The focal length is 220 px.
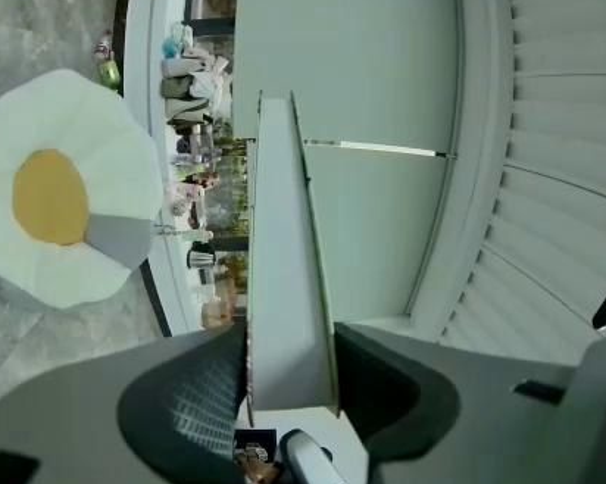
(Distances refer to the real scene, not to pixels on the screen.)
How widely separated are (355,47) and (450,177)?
51.50 inches

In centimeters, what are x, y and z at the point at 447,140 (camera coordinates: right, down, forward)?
(120.0, -80.1, 153.0)

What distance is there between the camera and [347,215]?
1752 mm

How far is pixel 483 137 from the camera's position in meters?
1.34

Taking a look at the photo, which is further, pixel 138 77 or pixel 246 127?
pixel 246 127

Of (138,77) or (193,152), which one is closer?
(138,77)

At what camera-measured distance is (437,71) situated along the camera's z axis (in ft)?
4.11

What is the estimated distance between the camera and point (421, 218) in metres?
1.86

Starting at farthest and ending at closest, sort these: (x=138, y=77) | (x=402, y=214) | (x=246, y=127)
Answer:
(x=402, y=214), (x=246, y=127), (x=138, y=77)

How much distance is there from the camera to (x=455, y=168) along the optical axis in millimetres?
1632

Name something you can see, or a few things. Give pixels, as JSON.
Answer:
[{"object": "seat", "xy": [63, 194]}, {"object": "book", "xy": [291, 255]}]

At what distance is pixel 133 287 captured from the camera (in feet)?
4.52

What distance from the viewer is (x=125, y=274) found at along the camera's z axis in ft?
2.71

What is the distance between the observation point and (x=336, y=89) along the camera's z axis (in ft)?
4.12

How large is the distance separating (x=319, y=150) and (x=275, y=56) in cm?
69.4

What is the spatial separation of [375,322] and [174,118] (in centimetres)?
259.9

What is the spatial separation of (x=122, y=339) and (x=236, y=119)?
167.3cm

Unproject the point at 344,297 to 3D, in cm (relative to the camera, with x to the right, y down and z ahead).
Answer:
(41.7, 56.0, 219.3)
